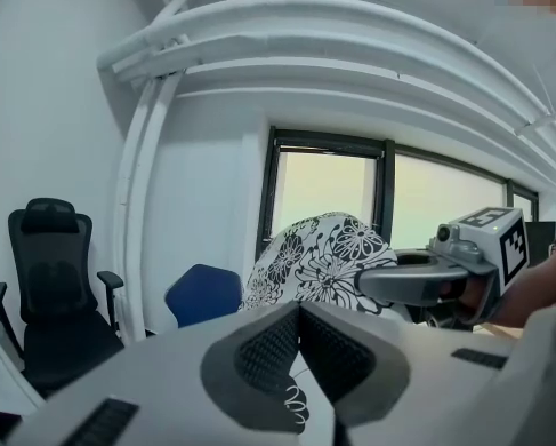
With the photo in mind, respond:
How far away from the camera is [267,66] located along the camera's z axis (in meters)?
0.840

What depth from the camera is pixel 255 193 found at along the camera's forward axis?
1046 mm

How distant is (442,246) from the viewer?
0.147 meters

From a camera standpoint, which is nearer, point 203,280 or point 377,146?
point 203,280

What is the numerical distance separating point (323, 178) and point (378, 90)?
73.6 centimetres

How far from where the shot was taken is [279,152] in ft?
4.023

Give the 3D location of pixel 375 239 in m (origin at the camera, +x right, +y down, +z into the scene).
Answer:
(0.098, 0.018, 0.158)

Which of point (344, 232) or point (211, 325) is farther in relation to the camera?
point (344, 232)

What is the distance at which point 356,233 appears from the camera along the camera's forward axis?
0.557 ft

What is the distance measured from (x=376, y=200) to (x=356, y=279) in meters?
1.216

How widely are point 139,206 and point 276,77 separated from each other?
1.167m

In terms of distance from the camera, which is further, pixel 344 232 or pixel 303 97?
pixel 303 97

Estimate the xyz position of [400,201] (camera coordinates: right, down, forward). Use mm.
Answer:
(939, -158, 1132)

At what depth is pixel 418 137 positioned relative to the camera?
3.005 ft

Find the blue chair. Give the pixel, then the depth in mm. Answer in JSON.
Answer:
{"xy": [202, 294], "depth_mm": 783}

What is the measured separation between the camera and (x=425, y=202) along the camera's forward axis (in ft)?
3.623

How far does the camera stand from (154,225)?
107.6 centimetres

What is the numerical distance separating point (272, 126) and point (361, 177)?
0.785 metres

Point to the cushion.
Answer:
(322, 260)
